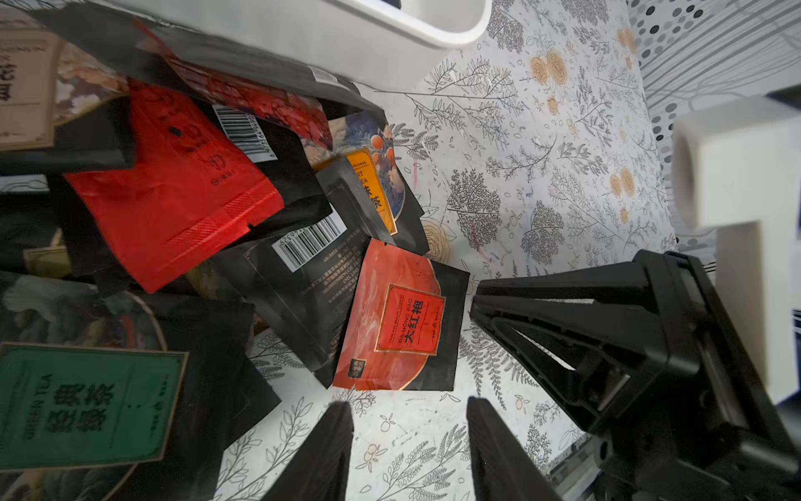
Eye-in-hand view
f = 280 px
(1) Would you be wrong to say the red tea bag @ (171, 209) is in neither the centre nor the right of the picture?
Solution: no
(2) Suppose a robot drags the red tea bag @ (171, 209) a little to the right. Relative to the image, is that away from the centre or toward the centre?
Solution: toward the centre
